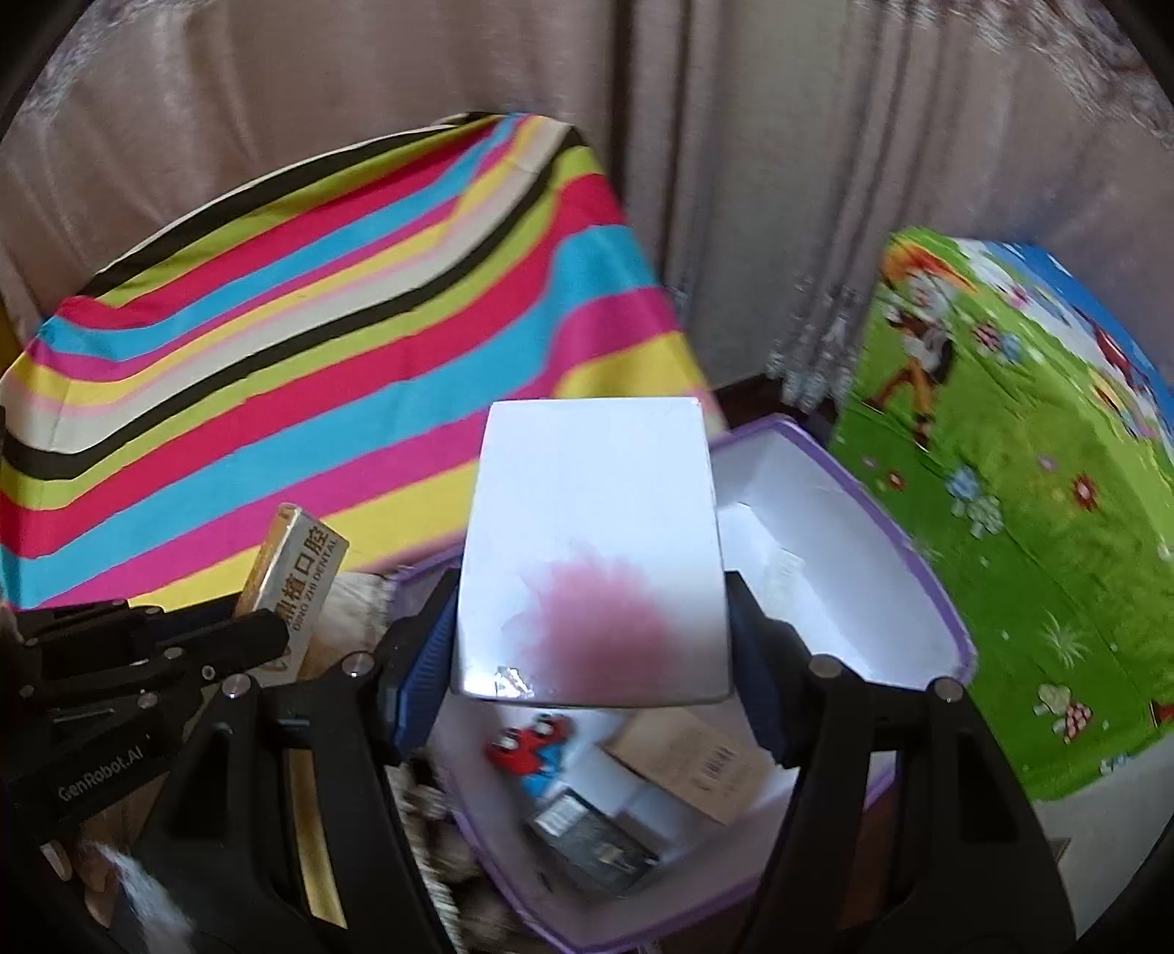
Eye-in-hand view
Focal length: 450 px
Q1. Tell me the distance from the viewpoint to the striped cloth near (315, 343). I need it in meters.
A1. Approximately 0.386 m.

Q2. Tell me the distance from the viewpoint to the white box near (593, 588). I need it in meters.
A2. Approximately 0.099 m.

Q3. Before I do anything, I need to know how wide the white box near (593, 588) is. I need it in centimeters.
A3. It's about 6.1 cm across.

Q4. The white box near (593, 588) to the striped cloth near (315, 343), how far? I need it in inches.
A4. About 16.9 in.

